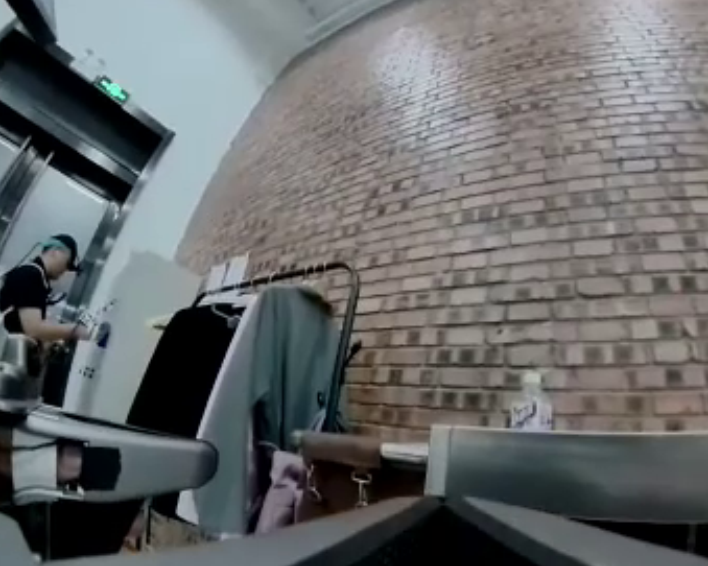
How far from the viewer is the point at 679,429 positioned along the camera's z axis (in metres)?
0.386

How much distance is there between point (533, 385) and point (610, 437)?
1.038 feet

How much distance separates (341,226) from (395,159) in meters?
0.391

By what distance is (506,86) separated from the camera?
1.249 metres

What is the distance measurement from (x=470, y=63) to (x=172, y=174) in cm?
277.8

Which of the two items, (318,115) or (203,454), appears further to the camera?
(318,115)

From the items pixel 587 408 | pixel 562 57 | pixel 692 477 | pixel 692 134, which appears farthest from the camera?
pixel 562 57

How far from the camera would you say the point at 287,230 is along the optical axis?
170.3 centimetres

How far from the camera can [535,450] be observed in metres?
0.227

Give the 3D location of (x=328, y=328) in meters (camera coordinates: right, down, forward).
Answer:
(-0.076, 0.134, 0.947)

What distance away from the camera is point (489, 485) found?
9.49 inches

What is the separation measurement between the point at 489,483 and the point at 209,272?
7.176 ft

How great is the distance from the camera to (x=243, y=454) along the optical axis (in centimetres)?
54.6

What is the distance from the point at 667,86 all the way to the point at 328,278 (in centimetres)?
155.8

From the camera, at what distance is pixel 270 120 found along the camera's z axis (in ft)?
9.770

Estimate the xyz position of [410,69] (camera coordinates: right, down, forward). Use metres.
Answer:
(0.280, -1.357, 1.854)

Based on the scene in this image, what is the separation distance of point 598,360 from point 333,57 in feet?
11.539

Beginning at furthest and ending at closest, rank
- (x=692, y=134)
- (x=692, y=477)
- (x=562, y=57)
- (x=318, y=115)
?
(x=318, y=115) > (x=562, y=57) > (x=692, y=134) > (x=692, y=477)

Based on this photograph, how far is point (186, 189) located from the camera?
3.113 metres

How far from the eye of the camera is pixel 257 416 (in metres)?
0.640

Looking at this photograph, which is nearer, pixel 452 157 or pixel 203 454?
pixel 203 454

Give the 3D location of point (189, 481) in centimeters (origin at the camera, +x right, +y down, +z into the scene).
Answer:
(-9.8, 10.3, 15.4)

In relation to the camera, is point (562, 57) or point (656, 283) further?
point (562, 57)
